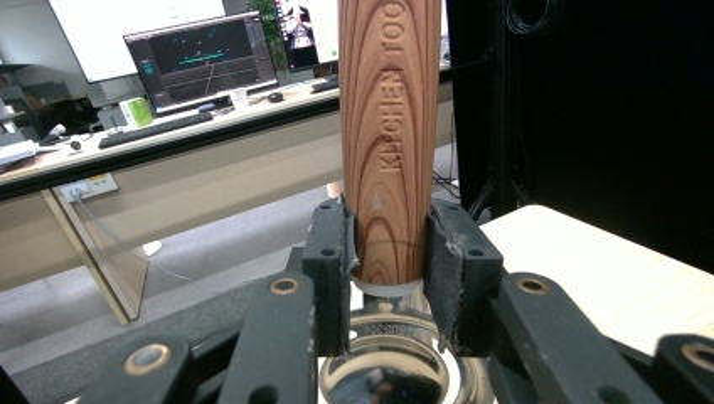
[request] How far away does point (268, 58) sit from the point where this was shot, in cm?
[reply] Approximately 179 centimeters.
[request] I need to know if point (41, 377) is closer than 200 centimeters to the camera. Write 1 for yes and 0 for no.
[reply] 1
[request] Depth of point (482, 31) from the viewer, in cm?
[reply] Approximately 143 centimeters.
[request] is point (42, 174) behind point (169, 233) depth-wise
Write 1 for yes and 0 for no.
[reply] 0
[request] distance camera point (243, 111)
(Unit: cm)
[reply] Approximately 147 centimeters.
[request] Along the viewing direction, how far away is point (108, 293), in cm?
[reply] Approximately 151 centimeters.
